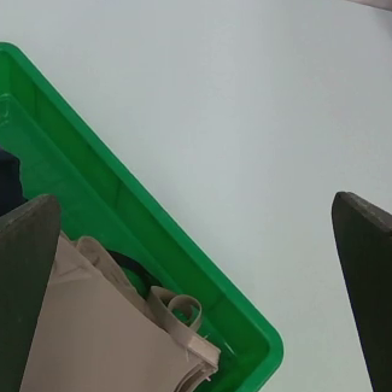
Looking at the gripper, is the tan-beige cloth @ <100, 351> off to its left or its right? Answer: left
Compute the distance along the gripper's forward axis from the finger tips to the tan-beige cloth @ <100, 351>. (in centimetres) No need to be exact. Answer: 1 centimetre
